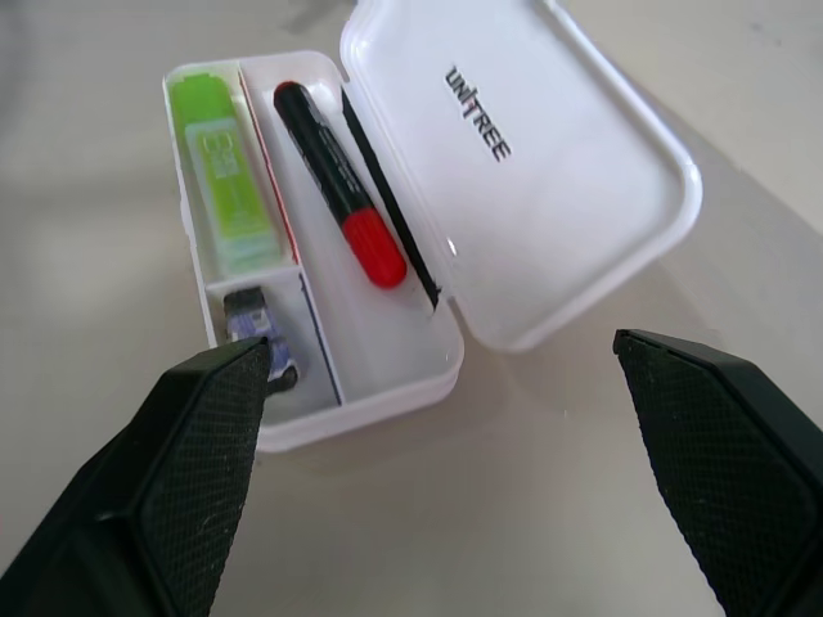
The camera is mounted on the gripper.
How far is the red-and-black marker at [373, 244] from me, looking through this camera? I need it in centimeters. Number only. 22.1
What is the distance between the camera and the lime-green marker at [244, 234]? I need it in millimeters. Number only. 213
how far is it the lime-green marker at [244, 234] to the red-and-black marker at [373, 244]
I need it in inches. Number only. 2.1
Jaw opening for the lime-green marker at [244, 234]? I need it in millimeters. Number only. 24
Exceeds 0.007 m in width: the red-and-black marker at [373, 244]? Yes.
